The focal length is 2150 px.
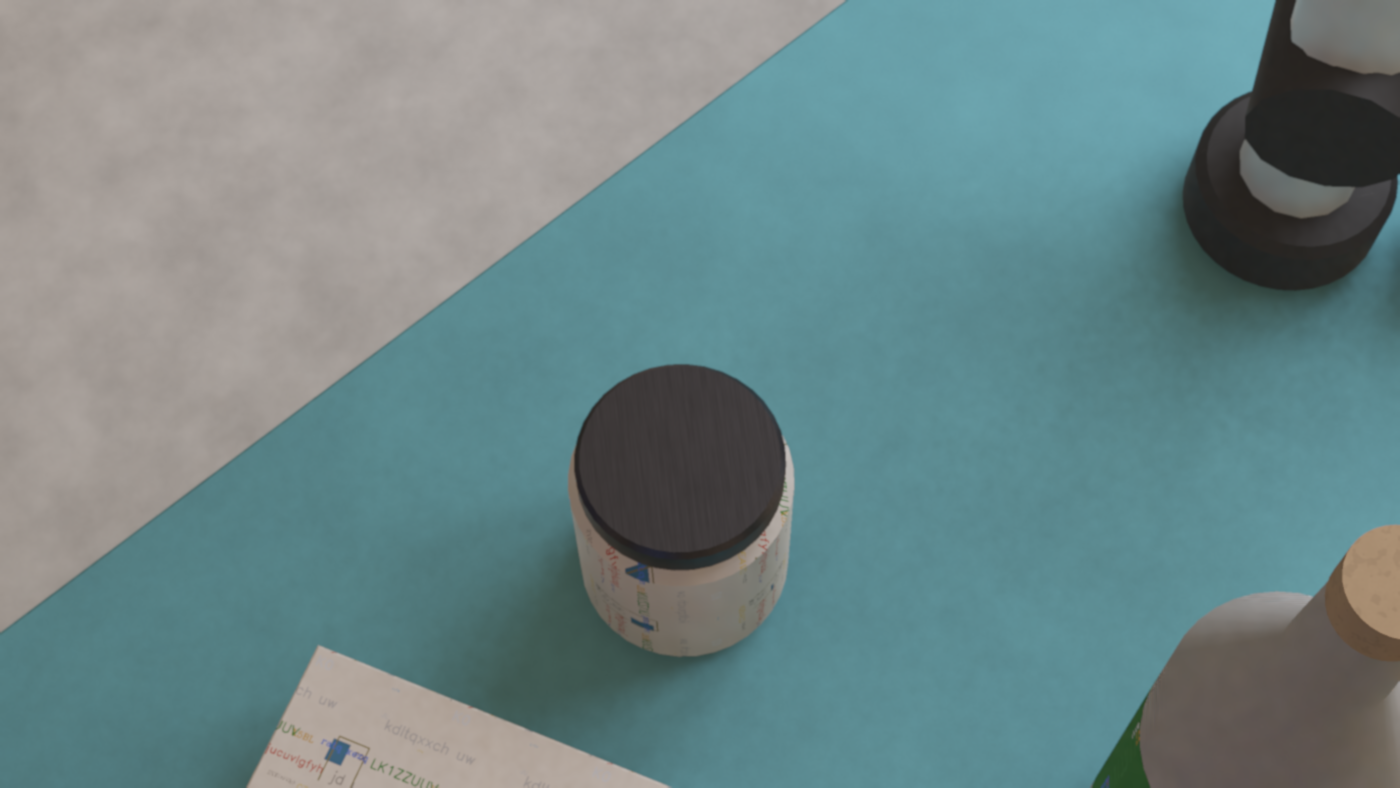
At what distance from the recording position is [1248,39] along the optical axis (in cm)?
95.1

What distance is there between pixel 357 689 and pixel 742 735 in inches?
5.85

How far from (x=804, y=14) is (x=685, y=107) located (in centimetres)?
13.9

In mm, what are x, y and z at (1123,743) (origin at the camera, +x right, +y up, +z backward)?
(138, -114, -701)

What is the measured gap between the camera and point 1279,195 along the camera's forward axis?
0.865 meters

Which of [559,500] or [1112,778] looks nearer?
[1112,778]

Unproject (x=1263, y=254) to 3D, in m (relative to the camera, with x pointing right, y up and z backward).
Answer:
(0.229, 0.057, -0.874)

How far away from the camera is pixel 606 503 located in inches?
29.45

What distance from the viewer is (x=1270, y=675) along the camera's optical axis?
0.588 meters

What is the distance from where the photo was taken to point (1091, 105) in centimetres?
93.8

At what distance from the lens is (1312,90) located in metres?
0.780

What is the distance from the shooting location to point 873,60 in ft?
3.113

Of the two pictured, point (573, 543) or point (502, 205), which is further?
point (502, 205)

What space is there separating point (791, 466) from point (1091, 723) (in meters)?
0.161

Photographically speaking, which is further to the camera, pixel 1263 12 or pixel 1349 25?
pixel 1263 12

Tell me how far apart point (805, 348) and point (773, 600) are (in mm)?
117

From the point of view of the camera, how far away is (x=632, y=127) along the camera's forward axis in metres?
1.824
